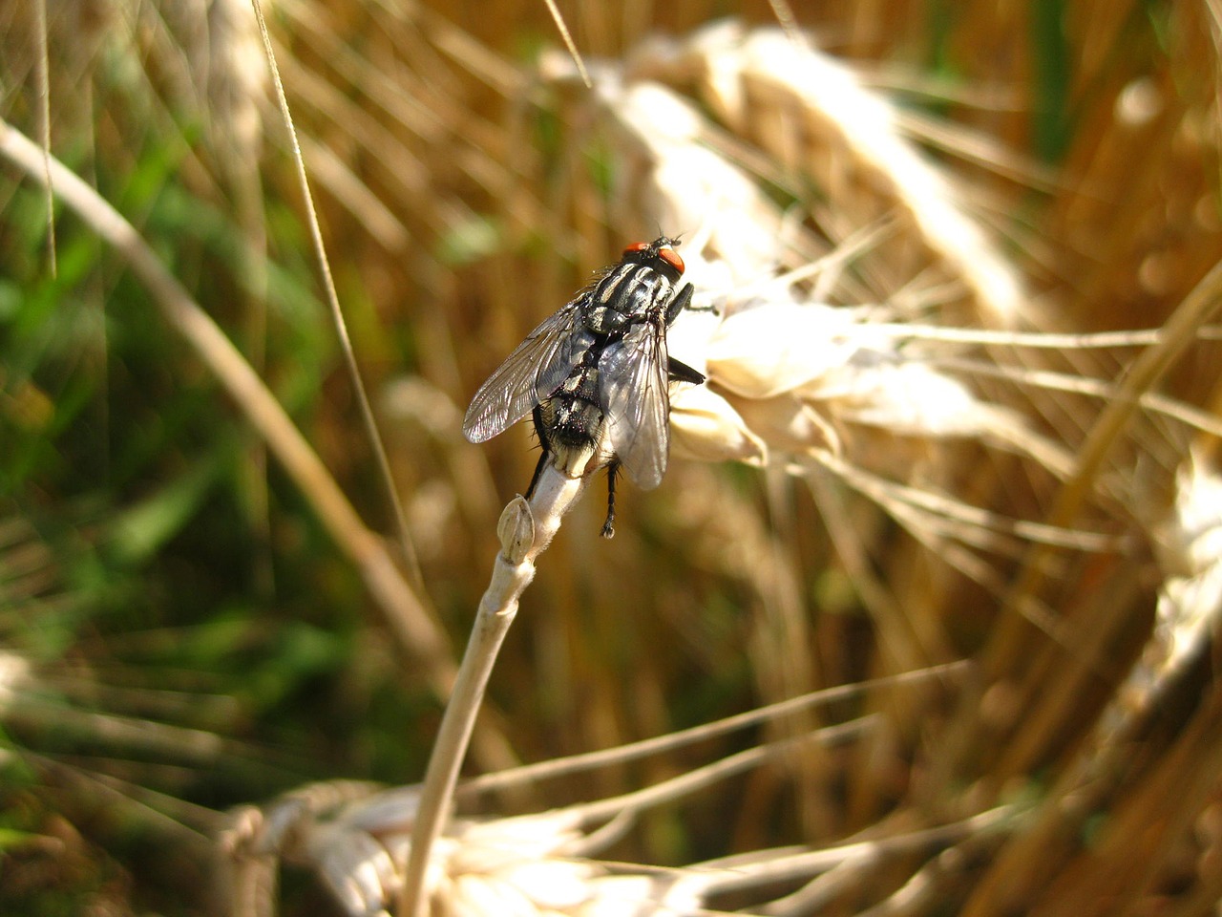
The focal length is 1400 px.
In camera coordinates, the fly has a depth of 5.7 centimetres.
At full length, the fly measures close to 1.2 centimetres.
